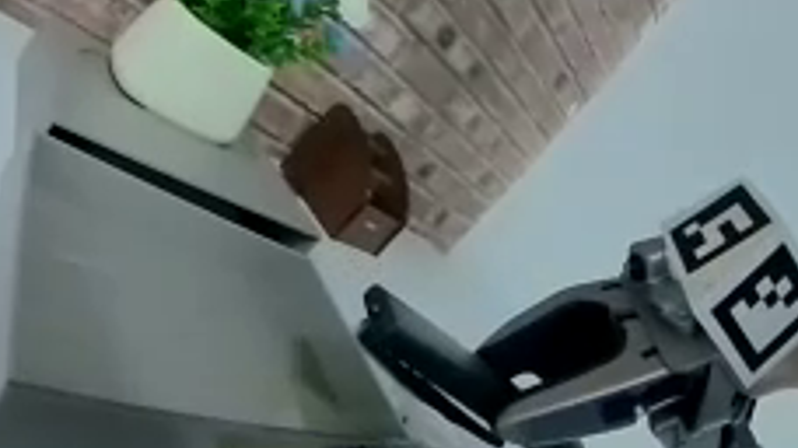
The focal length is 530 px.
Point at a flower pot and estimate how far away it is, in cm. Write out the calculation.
Position in the image: (173, 68)
Edges: (127, 30), (249, 119)
Size in pixels = √((249 - 127)² + (119 - 30)²) = 151 px
True size ≈ 12.0 cm
Distance from the camera = focal length · true size / size in pixels = 530 · 12.0 / 151 = 42.1 cm
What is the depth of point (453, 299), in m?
0.849
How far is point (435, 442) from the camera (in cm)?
39.0
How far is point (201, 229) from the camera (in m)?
0.334
